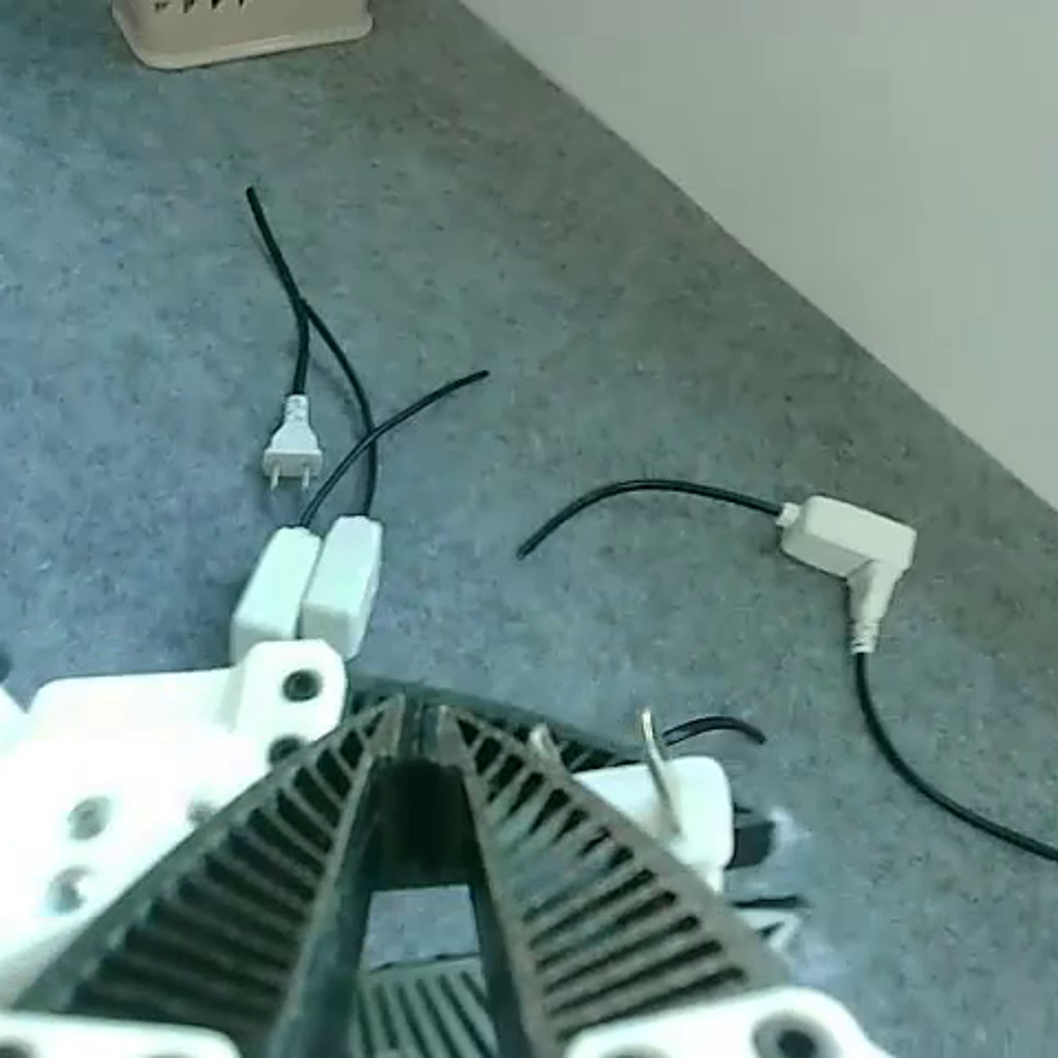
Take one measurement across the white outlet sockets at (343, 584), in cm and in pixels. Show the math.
True size ≈ 2.4 cm
Edge pixels: (313, 574), (374, 595)
Size in pixels = sqrt((374 - 313)^2 + (595 - 574)^2) = 65 px
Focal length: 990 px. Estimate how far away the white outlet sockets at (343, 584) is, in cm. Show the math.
Distance from the camera = focal length * true size / size in pixels = 990 * 2.4 / 65 = 36.6 cm
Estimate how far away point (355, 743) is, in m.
0.121
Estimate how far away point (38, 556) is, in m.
0.376
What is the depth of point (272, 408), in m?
0.432
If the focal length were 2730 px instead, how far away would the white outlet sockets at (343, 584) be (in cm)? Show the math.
Distance from the camera = focal length * true size / size in pixels = 2730 * 2.4 / 65 = 100.8 cm
